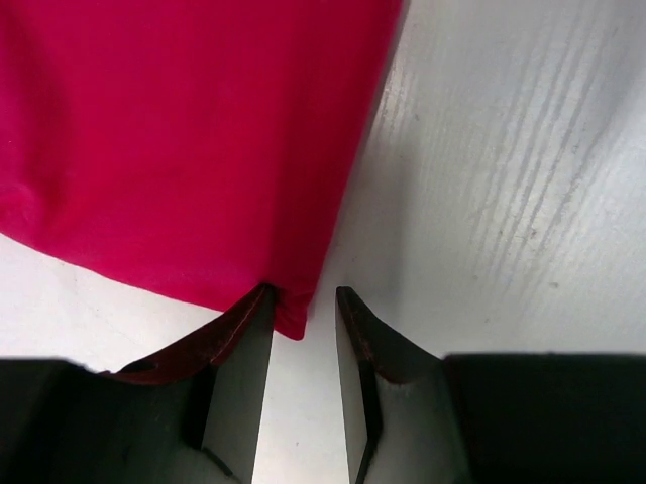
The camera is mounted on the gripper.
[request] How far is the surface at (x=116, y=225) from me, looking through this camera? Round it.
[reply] That's 15 centimetres.
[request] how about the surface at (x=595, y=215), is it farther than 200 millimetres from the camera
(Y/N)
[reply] N
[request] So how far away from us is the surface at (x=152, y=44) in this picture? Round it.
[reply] It's 12 centimetres away.
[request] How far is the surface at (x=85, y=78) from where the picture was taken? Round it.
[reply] I'd say 13 centimetres.
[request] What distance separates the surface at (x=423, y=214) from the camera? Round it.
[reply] 13 centimetres.
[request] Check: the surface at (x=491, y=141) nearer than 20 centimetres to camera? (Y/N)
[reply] Y
